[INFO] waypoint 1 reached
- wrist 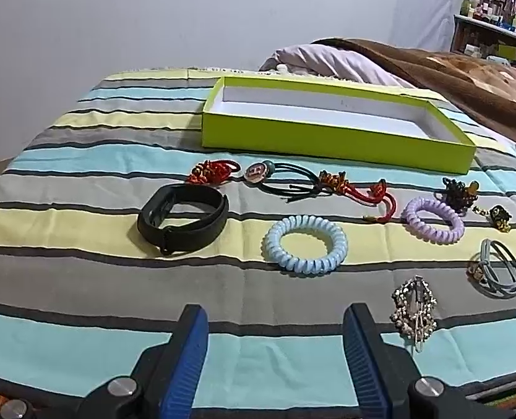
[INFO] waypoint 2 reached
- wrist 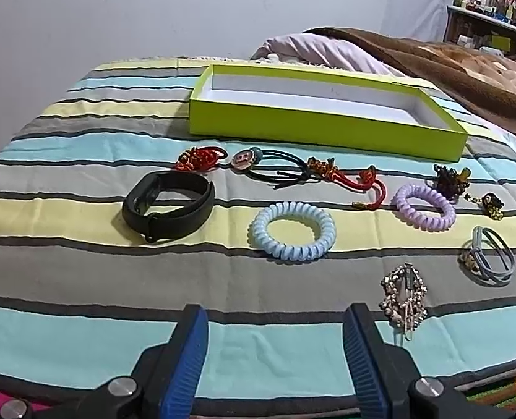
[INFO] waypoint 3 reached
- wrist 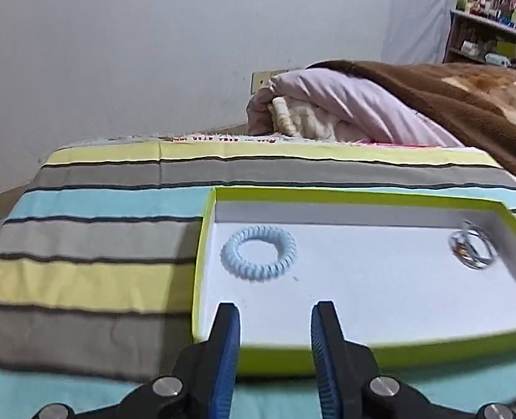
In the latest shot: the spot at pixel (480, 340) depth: 0.192 m
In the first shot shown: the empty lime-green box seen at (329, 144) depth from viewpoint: 0.345 m
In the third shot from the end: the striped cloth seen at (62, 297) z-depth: 0.188 m
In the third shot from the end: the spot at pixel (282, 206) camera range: 0.282 m
